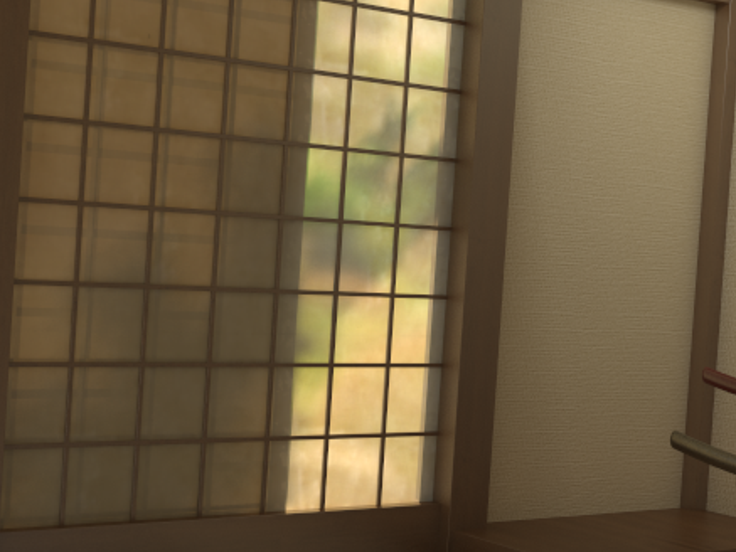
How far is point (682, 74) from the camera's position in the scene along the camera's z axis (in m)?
6.24

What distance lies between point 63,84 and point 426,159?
1.48 metres

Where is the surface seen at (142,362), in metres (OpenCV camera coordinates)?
(-0.72, 0.28, 4.70)

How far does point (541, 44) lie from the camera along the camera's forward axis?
572 centimetres

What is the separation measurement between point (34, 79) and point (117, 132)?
324 millimetres

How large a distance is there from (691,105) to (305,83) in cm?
196

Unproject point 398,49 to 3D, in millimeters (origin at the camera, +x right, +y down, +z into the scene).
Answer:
(104, -799, 5302)

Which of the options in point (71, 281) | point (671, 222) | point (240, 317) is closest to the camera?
point (71, 281)

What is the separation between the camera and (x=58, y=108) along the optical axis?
4468 mm

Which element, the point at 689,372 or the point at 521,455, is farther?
the point at 689,372

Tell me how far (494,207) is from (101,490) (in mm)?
1810

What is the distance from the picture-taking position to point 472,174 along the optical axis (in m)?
5.44

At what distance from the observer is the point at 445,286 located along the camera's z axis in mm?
5513

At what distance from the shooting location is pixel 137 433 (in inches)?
185

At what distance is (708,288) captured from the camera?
6318 millimetres

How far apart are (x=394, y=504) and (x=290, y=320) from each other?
2.72 ft

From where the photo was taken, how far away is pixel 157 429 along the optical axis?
15.6 feet

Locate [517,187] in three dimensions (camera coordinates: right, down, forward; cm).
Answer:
(56, -33, 569)

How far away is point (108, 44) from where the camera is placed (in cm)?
456

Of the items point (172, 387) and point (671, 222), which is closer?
point (172, 387)

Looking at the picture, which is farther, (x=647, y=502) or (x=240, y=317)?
(x=647, y=502)

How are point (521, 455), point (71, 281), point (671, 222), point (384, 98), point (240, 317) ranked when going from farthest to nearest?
1. point (671, 222)
2. point (521, 455)
3. point (384, 98)
4. point (240, 317)
5. point (71, 281)

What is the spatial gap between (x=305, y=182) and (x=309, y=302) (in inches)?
16.1
